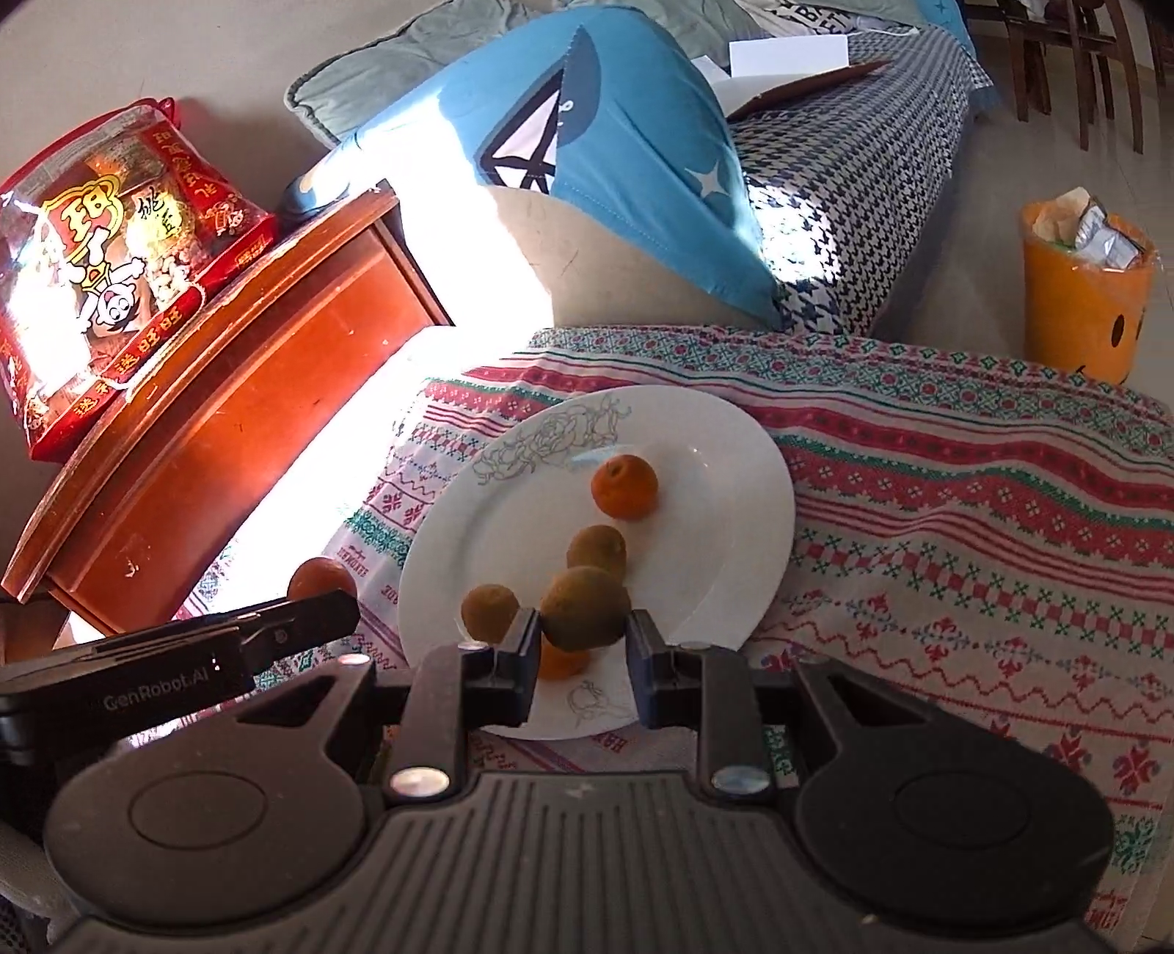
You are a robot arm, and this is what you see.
- As the camera sees it, how much left or right, up or down, and forward or back does the white plate near <706, 561> need to travel to get to the kiwi near <585, 607>? (in mm)
= left 52, down 1, back 84
- To reach the orange near <625, 485>, which is stationary, would the kiwi near <585, 607> move closer to the camera or farther from the camera?
= farther
- I need to know whether the orange near <625, 485> is narrow enough for fingers that open to 64 mm. Is it? (yes/no)
= yes
